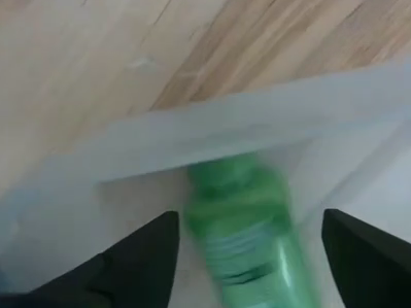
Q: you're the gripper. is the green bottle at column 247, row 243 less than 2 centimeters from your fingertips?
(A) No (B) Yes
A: B
